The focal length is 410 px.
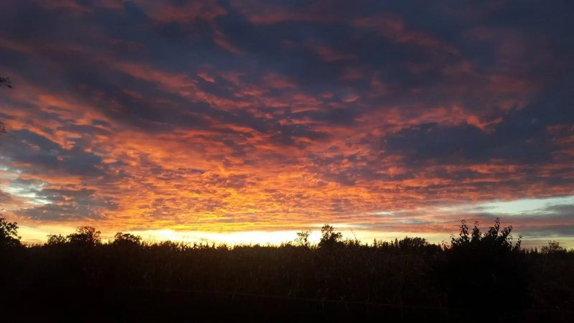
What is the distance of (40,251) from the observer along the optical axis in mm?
25594

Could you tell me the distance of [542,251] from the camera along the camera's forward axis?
1121 inches

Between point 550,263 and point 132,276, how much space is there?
21.6 meters

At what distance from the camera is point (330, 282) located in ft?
55.4

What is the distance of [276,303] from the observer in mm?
15328

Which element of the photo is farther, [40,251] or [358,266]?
[40,251]

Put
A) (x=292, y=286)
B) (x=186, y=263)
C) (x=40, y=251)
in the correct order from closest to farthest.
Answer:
(x=292, y=286), (x=186, y=263), (x=40, y=251)

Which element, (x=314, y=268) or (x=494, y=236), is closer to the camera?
(x=494, y=236)

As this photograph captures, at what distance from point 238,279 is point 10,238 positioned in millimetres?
18578

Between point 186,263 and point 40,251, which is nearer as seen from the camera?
point 186,263

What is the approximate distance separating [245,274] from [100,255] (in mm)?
7761

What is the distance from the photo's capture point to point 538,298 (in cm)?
1622

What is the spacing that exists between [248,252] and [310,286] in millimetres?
5995

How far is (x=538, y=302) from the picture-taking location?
16.0m

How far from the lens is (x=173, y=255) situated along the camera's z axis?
21.4 meters

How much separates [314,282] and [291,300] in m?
1.98

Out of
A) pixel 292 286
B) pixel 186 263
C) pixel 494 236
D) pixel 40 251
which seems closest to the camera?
pixel 494 236

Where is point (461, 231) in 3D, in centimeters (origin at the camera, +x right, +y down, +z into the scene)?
(535, 215, 1252)

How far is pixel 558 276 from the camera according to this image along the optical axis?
1894 cm

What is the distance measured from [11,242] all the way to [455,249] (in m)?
27.7

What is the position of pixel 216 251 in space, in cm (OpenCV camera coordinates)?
(-386, 494, 2238)

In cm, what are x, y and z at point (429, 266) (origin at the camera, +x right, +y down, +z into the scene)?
(486, 358, 1395)

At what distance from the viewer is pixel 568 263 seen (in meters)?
21.7
